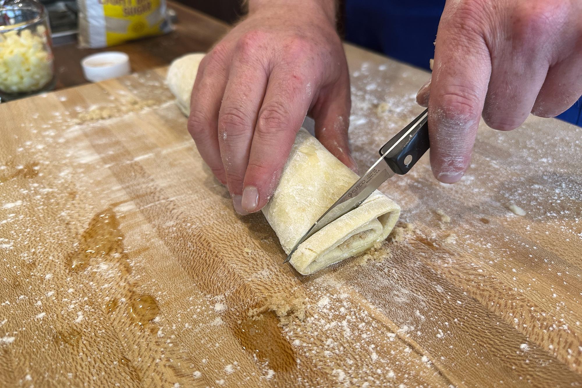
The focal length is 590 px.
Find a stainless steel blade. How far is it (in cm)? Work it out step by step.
Position in the image: (349, 198)
Opposite edges: (283, 261), (389, 151)
Span in pixels = sqrt((389 - 283)^2 + (261 - 151)^2) = 153 px
Physical span: about 8.0 cm
Depth = focal length * physical span / span in pixels = 590 * 8.0 / 153 = 30.8 cm
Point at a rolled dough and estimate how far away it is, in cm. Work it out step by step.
Position in the image: (308, 195)
Opposite edges: (171, 64), (365, 249)
Span in pixels = sqrt((365 - 171)^2 + (249 - 64)^2) = 268 px
Physical span: about 14.6 cm
Depth = focal length * physical span / span in pixels = 590 * 14.6 / 268 = 32.1 cm
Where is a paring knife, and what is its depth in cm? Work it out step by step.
Position in the image: (379, 172)
Opposite edges: (283, 261), (427, 125)
Span in pixels = sqrt((427 - 283)^2 + (261 - 125)^2) = 198 px
Physical span: about 10.0 cm
Depth = focal length * physical span / span in pixels = 590 * 10.0 / 198 = 29.8 cm
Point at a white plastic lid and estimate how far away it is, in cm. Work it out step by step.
Position in the image: (105, 66)
Opposite edges: (82, 69), (128, 62)
Span in pixels = sqrt((128 - 82)^2 + (69 - 62)^2) = 47 px
Physical span: about 4.2 cm
Depth = focal length * physical span / span in pixels = 590 * 4.2 / 47 = 52.7 cm
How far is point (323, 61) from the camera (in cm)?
35.0
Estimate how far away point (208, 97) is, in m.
0.341
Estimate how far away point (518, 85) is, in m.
0.282
